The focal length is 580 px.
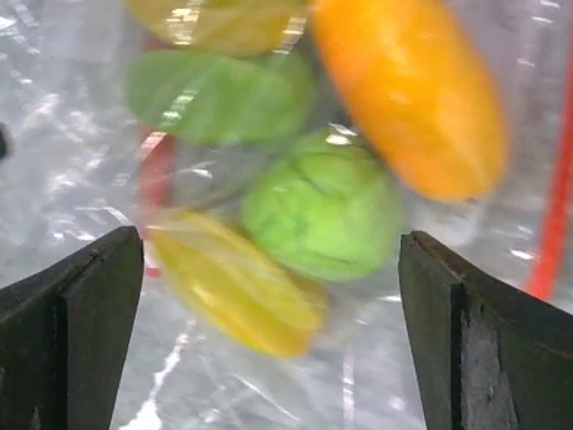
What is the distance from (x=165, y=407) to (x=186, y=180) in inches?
5.39

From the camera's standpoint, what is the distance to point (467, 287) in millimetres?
100

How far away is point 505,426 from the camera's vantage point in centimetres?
7.6

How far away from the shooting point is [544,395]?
6.4 cm

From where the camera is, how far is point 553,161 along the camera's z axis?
27.3cm

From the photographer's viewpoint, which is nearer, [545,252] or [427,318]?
[427,318]

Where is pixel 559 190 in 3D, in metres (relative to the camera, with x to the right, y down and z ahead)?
(0.130, -0.012, 0.275)

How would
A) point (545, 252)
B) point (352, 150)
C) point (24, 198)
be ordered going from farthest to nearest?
point (24, 198) > point (545, 252) > point (352, 150)

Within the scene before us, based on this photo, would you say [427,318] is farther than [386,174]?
No

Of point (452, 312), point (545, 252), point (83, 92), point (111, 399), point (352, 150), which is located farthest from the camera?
point (83, 92)

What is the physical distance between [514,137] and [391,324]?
113mm

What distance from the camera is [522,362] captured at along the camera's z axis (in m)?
0.070

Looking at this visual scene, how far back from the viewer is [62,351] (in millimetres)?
100

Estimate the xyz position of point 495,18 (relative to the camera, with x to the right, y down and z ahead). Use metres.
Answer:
(0.099, -0.093, 0.267)

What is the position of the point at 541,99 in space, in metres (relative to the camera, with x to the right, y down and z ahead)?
(0.121, -0.055, 0.269)

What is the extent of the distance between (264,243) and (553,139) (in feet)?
0.477

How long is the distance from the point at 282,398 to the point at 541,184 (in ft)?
0.581

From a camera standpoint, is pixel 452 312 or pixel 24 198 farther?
pixel 24 198

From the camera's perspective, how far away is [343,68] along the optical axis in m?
0.235

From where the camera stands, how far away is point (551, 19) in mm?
261

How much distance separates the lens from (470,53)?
8.74 inches

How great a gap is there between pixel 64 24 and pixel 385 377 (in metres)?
0.261

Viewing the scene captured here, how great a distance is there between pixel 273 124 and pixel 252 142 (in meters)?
0.014
